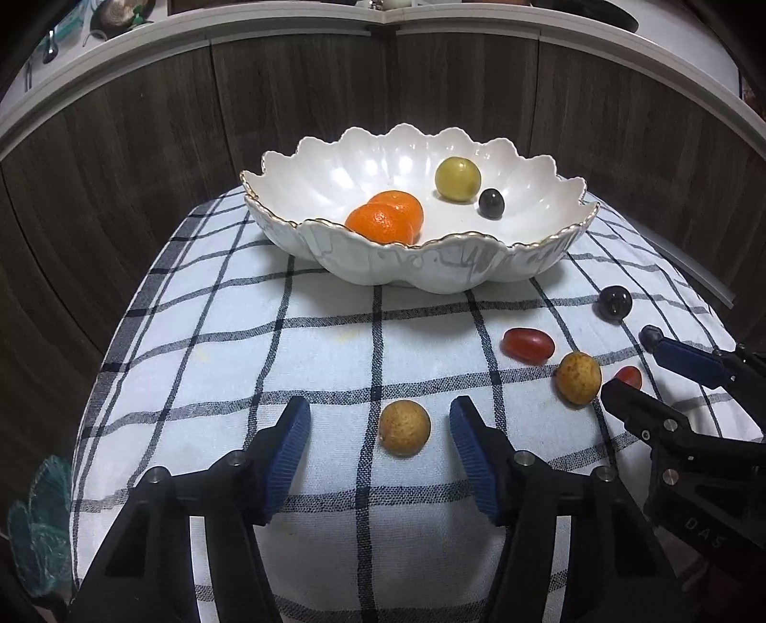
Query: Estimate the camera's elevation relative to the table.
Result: It's 4.9 inches up.
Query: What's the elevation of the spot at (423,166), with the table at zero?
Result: It's 1.1 inches up.
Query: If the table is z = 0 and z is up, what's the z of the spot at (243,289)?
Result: Its height is 0.0 inches.
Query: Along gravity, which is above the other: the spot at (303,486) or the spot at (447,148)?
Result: It's the spot at (447,148).
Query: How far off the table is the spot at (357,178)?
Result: Its height is 0.8 inches.
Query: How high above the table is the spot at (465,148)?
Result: It's 2.1 inches up.
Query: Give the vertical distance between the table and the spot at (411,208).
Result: Its height is 1.4 inches.
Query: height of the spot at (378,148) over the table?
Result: It's 1.9 inches up.
